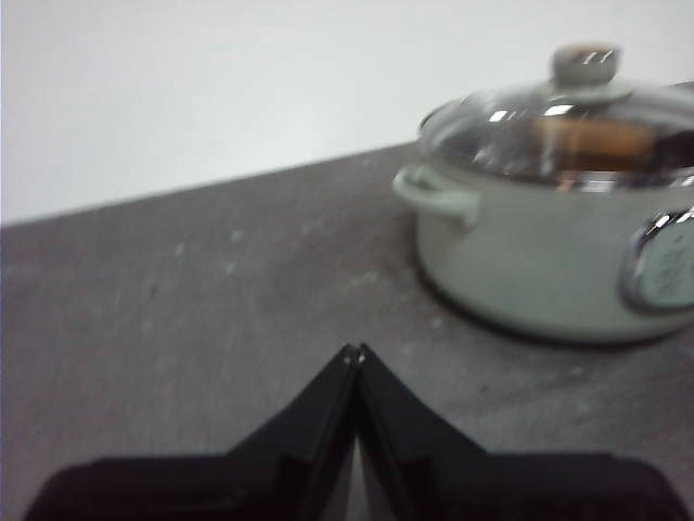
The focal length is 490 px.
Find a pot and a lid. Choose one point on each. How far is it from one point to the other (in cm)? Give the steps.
Pot: at (542, 262), depth ~ 32.0 cm
Lid: at (564, 114), depth ~ 36.6 cm
Offset across the image ~ 11.4 cm
Depth offset = 36.6 - 32.0 = 4.6 cm
Total distance = sqrt(offset across the image**2 + depth offset**2) = sqrt(11.4**2 + 4.6**2) = 12.3 cm
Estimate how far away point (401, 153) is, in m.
0.769
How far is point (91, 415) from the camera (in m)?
0.350
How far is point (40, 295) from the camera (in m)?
0.495
